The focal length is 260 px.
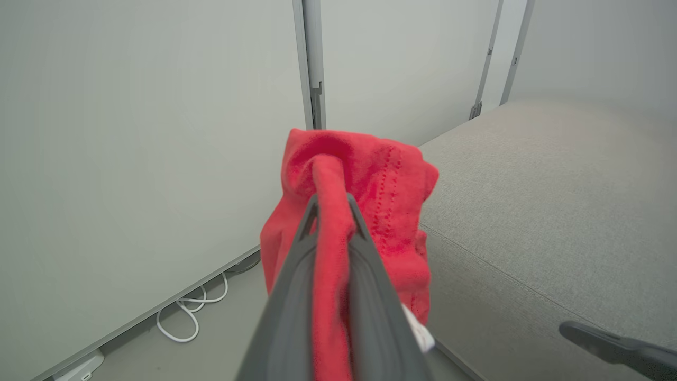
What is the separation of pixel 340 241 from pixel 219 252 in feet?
2.38

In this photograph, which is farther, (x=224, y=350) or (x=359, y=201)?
(x=224, y=350)

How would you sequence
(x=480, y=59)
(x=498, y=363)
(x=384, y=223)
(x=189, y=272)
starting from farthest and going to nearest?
(x=480, y=59), (x=189, y=272), (x=498, y=363), (x=384, y=223)

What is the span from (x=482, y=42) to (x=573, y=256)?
1.23 m

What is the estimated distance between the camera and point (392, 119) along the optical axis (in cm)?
100.0

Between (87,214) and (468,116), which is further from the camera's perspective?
(468,116)

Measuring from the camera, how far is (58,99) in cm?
38.0

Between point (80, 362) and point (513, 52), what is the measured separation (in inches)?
77.13

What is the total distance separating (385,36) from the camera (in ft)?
2.62

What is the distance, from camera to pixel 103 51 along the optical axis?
0.40m

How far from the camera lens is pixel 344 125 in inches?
32.77

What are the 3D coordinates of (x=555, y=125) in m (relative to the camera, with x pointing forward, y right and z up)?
(0.714, 0.614, 0.165)

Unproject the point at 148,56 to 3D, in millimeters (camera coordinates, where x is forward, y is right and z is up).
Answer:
(440, -338, 224)

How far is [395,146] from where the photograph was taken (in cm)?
10.5

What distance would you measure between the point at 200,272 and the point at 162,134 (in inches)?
14.98

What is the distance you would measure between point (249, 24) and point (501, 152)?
626 millimetres

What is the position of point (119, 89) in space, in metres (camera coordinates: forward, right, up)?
(0.430, -0.381, 0.162)

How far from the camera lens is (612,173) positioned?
1.636 ft

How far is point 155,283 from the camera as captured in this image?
0.60 m

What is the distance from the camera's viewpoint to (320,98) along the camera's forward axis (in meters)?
0.73

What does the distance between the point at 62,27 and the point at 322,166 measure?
1.749 ft

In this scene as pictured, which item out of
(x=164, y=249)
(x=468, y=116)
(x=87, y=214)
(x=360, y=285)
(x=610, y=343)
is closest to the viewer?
(x=360, y=285)

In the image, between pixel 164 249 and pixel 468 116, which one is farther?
pixel 468 116
